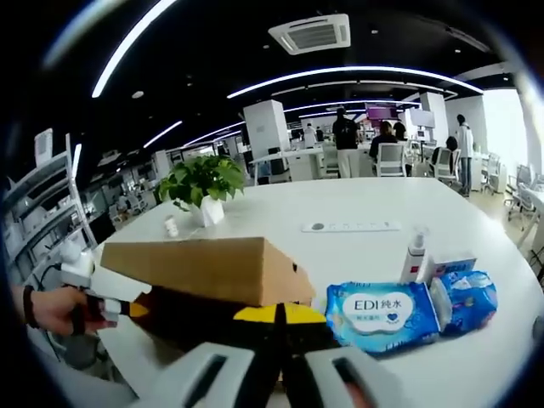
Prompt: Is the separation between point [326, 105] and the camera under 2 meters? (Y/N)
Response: N

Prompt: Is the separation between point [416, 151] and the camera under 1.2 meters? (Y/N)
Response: N

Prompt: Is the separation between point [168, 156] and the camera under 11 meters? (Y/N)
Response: Y

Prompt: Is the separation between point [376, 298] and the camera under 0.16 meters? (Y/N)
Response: N

